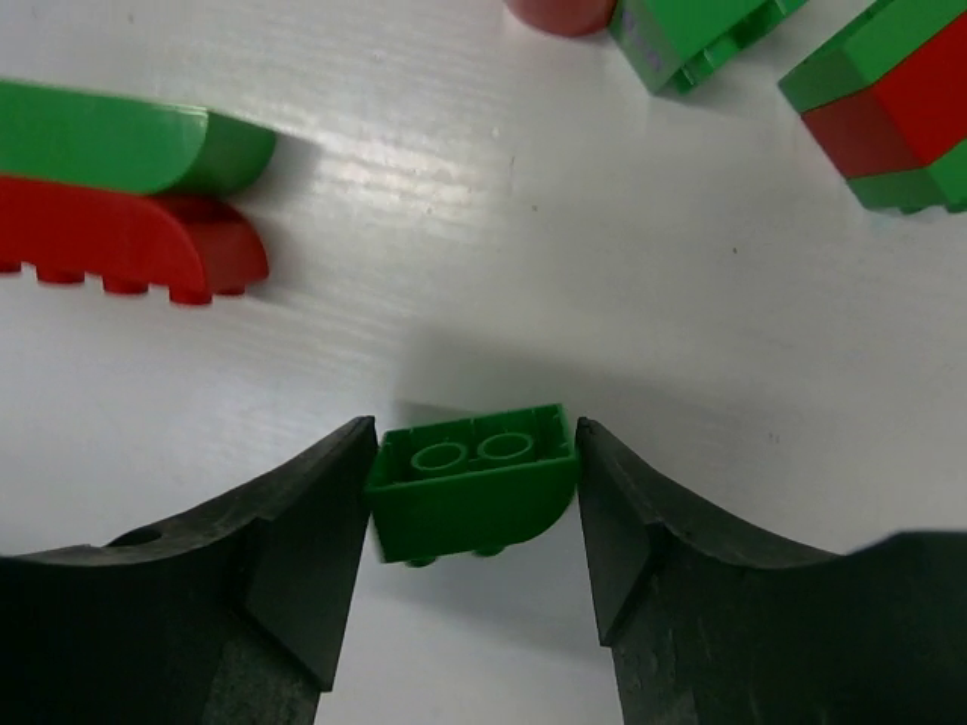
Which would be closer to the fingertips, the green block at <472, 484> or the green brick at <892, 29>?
The green block
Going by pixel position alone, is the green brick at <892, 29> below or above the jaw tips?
Above
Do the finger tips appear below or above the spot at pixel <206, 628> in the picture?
Above
